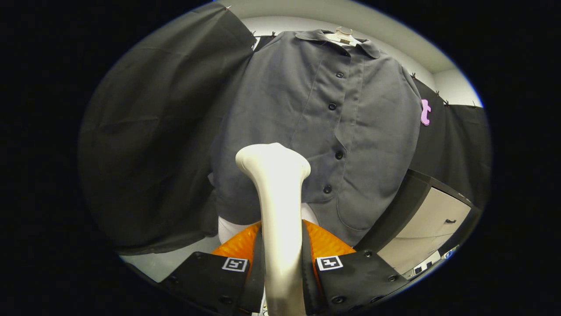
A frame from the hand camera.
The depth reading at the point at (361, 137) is 24.9 centimetres.
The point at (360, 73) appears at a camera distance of 23.4 centimetres.
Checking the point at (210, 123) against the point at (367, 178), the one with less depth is the point at (367, 178).
